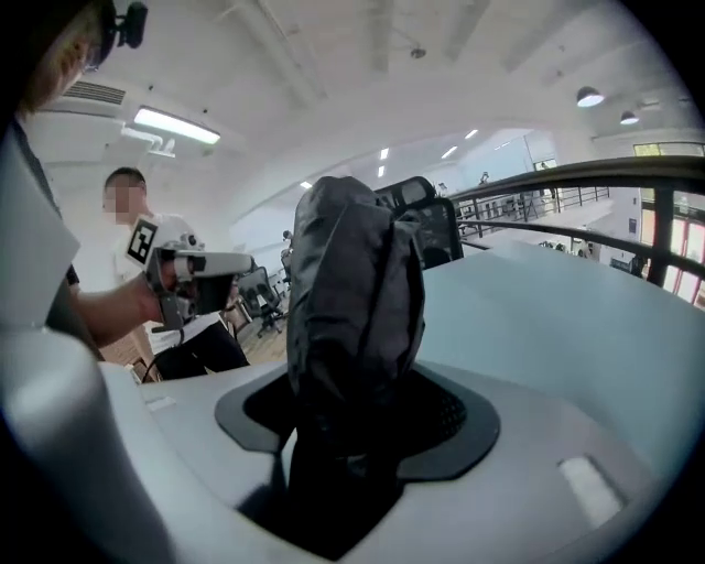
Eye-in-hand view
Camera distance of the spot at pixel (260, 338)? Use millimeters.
2107
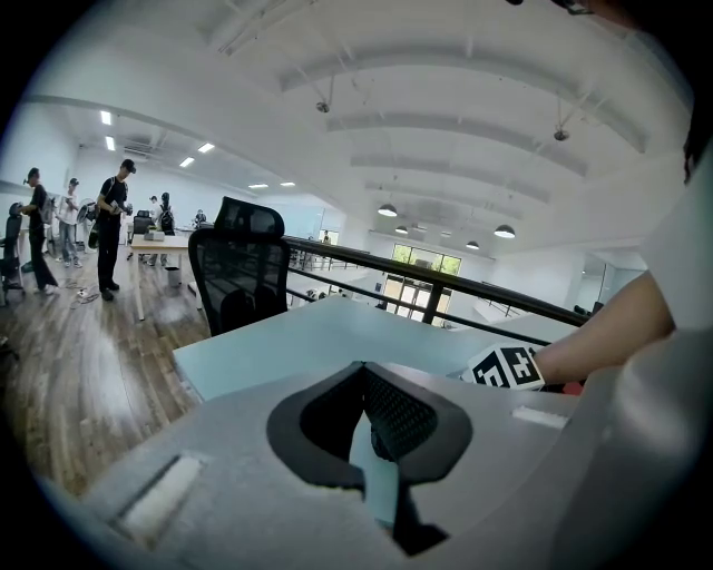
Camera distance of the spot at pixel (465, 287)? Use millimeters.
819
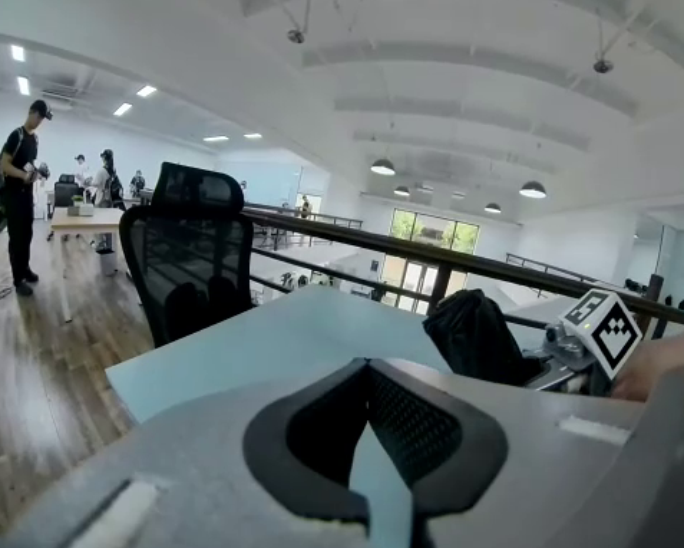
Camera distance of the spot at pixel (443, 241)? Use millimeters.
5650
